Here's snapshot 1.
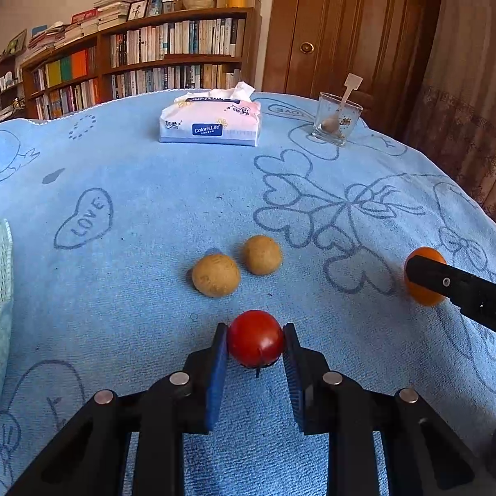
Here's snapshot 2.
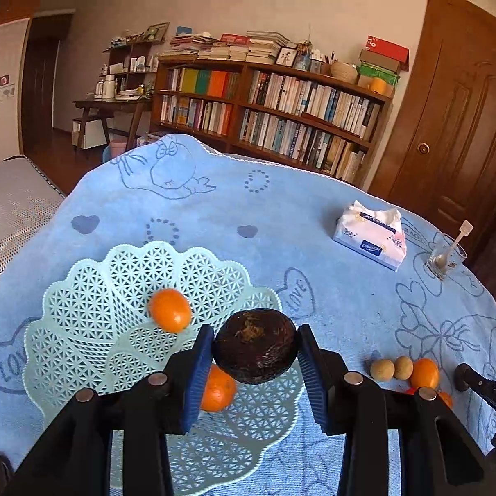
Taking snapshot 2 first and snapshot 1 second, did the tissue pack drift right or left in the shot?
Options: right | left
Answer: left
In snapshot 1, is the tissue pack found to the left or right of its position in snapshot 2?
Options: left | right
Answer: left
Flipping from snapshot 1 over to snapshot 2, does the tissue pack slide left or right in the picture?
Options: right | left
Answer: right
